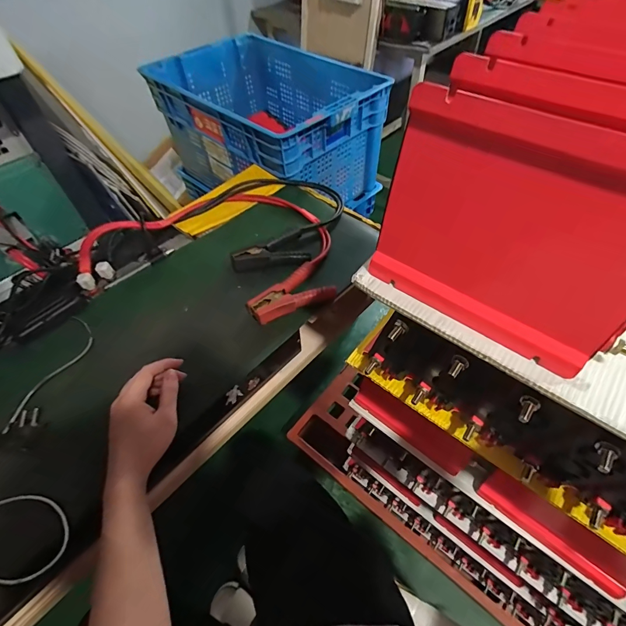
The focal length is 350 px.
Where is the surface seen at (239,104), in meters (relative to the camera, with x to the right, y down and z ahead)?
(-0.245, -0.699, 1.208)

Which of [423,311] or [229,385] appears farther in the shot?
[229,385]

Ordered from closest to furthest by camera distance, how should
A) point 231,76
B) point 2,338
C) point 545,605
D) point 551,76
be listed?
point 551,76 → point 2,338 → point 545,605 → point 231,76

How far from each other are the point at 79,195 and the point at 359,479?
998 millimetres

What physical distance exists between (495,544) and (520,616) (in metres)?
0.368

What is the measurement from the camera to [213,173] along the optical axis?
1.025m

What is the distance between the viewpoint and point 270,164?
2.697 ft

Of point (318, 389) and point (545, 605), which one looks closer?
point (545, 605)

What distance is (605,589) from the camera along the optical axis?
1.445 feet

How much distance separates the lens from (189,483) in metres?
1.048

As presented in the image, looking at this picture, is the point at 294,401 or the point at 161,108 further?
the point at 294,401

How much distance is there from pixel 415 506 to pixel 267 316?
0.629m

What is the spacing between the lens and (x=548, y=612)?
67.7cm

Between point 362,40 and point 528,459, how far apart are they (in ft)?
5.330

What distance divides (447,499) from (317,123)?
2.678 feet

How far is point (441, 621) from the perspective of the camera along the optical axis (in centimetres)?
58.1

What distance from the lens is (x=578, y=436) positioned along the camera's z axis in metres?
0.315

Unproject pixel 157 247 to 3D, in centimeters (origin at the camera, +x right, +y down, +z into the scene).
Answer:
(-28.1, -11.8, 65.6)

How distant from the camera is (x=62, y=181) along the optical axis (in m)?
0.712

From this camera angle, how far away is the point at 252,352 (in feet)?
1.748

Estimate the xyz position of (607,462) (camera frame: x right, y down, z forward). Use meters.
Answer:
(0.244, 0.125, 0.281)

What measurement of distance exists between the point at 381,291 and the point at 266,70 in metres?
1.109

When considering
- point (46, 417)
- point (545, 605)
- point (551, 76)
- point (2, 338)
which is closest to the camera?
point (551, 76)
